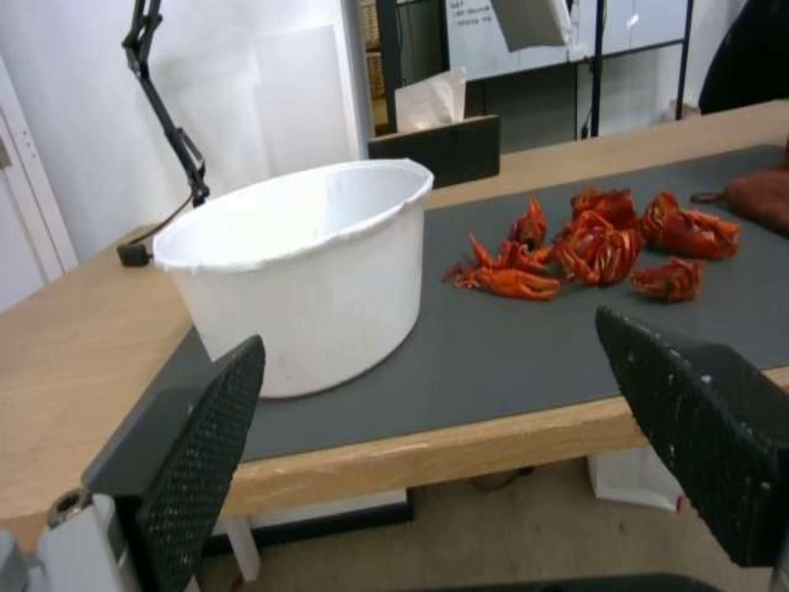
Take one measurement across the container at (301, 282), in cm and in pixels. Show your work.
Physical size ≈ 17.8 cm
Edge pixels: (192, 319), (421, 242)
Size in pixels = √((421 - 192)² + (319 - 242)²) = 242 px
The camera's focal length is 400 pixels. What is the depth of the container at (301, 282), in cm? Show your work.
Distance from the camera = focal length × physical size / size in pixels = 400 × 17.8 / 242 = 29.4 cm
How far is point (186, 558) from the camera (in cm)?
7.5
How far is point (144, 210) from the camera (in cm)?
86.8
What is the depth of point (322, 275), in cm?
27.9
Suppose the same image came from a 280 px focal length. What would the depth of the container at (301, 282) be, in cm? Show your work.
Distance from the camera = focal length × physical size / size in pixels = 280 × 17.8 / 242 = 20.6 cm
